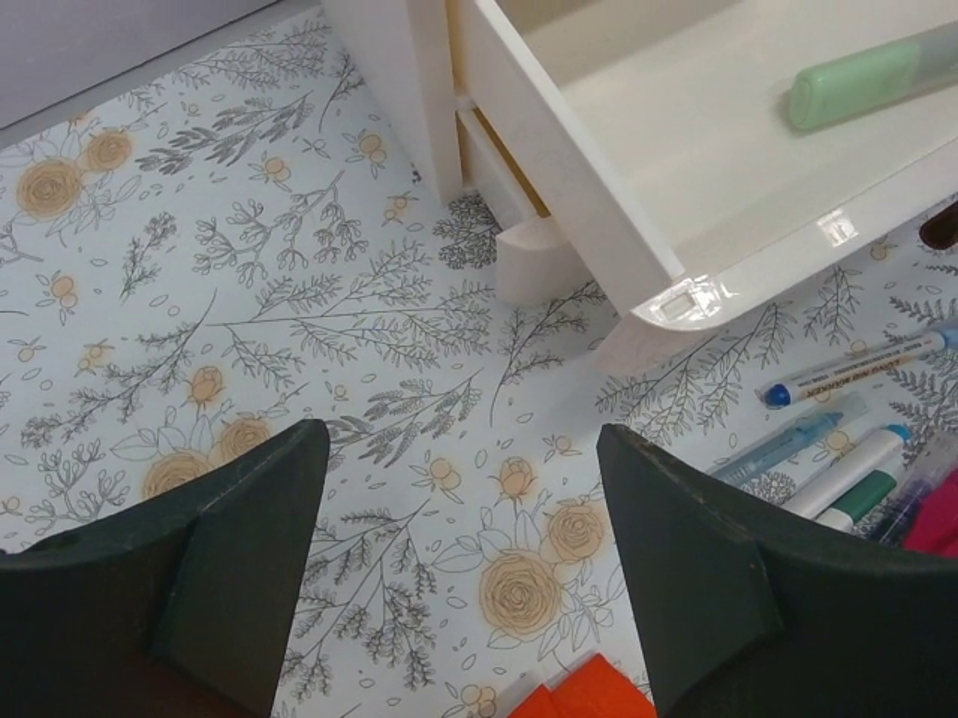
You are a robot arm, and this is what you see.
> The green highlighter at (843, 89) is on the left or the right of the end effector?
I'm going with right.
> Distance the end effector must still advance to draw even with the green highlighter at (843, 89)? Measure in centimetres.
Around 15 centimeters forward.
